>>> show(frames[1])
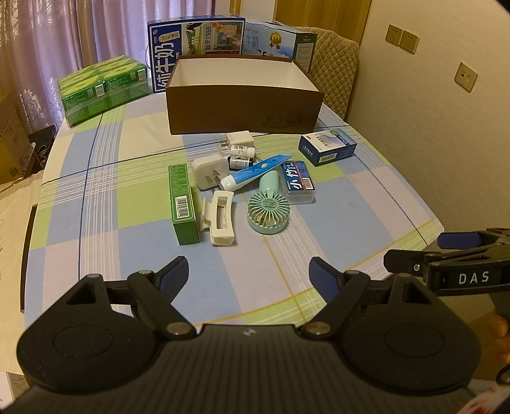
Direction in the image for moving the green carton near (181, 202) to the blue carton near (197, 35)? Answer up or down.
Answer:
up
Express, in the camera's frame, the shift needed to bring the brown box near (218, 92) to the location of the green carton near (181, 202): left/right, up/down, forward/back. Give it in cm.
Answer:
left 3.0 centimeters, then down 22.1 centimeters, then back 12.8 centimeters
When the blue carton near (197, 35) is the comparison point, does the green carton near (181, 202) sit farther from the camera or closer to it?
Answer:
closer
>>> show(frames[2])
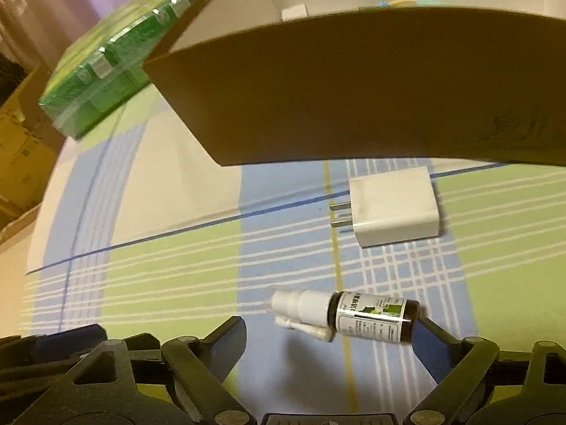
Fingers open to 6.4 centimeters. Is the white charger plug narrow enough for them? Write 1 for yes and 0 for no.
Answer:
1
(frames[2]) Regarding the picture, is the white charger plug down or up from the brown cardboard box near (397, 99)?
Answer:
down
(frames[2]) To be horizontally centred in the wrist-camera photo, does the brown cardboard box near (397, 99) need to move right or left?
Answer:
left
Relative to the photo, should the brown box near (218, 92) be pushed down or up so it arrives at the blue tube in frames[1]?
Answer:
down
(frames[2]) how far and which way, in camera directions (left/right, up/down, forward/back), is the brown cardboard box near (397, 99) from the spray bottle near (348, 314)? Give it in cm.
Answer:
right 3.0 centimeters, then up 12.1 centimeters, then forward 0.9 centimeters
